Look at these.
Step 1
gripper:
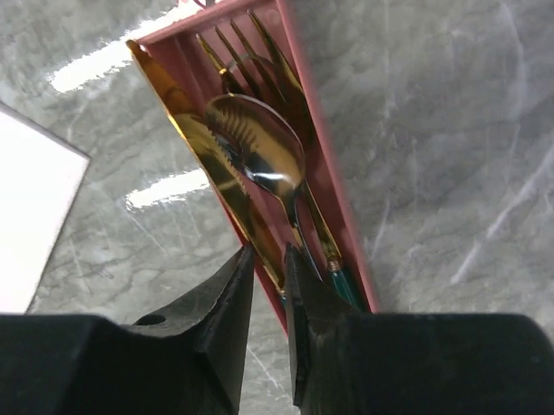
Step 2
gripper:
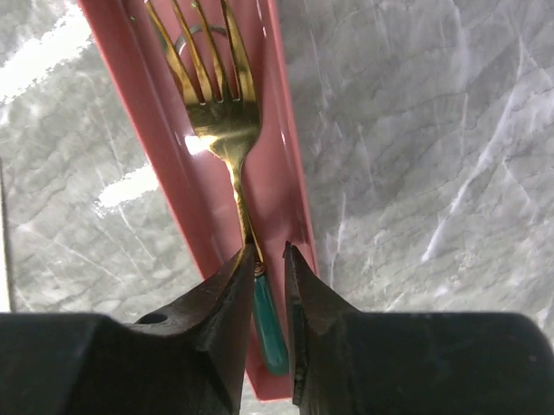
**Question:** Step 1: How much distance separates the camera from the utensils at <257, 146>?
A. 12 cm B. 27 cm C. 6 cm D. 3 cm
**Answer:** A.

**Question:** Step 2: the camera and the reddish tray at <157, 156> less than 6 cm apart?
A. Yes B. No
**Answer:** B.

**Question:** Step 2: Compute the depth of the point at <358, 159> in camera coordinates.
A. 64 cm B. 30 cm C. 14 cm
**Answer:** C.

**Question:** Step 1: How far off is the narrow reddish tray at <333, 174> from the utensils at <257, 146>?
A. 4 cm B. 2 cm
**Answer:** A.

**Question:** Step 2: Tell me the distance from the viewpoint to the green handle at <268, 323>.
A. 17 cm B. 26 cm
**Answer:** A.

